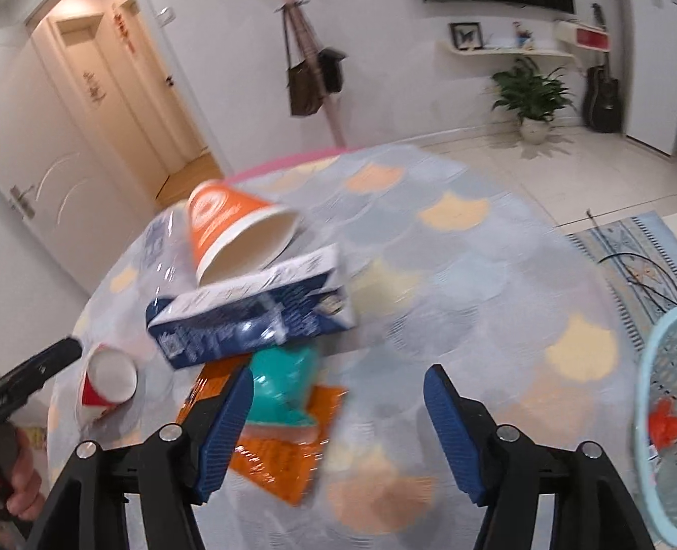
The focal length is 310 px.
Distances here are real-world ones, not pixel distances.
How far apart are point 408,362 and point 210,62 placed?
5.626 ft

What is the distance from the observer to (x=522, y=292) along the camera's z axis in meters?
0.18

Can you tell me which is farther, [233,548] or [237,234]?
[237,234]

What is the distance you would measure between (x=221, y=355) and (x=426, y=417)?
0.13m

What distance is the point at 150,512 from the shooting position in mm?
42

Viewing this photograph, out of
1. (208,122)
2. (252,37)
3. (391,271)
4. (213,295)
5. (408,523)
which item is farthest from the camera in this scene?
(208,122)

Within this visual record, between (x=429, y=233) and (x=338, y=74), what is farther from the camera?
(x=338, y=74)

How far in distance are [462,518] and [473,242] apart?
0.18 m

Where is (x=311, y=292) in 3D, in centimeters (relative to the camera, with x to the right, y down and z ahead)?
(-1.5, 1.0, 17.1)

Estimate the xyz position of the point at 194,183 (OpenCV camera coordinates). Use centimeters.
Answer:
(-123.4, -80.7, 242.2)

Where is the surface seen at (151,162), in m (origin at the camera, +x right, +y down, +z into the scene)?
(-1.850, -1.147, 2.560)

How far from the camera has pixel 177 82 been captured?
127.6 cm

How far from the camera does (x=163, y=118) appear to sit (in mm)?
2478

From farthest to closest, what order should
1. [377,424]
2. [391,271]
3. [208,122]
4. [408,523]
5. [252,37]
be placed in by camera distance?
1. [208,122]
2. [252,37]
3. [391,271]
4. [377,424]
5. [408,523]

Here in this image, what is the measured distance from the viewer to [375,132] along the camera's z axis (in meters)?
1.67

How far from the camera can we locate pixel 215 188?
0.29 m

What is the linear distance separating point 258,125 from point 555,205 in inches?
61.81

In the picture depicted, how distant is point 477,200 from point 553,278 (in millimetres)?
94

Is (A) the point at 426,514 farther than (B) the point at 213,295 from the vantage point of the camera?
No

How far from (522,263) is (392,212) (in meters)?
0.12

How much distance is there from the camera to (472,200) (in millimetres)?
242

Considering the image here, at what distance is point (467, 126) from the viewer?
165.0cm

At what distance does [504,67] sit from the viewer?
4.439 ft
